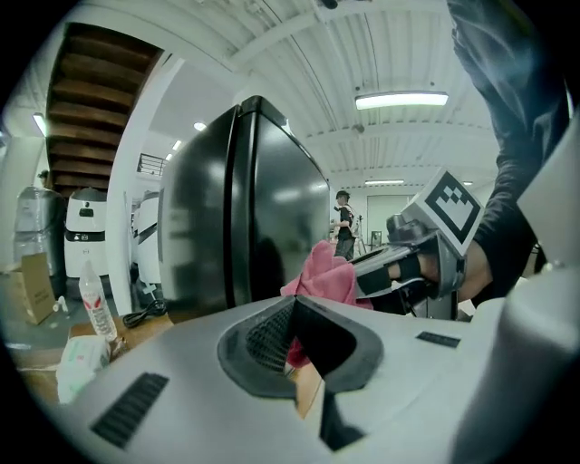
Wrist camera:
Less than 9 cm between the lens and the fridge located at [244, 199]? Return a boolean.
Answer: False
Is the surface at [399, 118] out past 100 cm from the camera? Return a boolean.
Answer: True
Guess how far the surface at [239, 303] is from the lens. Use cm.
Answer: Maybe 14.4 cm.
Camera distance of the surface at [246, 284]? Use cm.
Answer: 13.9 cm.
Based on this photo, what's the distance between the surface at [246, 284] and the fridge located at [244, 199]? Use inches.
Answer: 3.6 in
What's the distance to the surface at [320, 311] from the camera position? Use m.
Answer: 0.080 m or so.
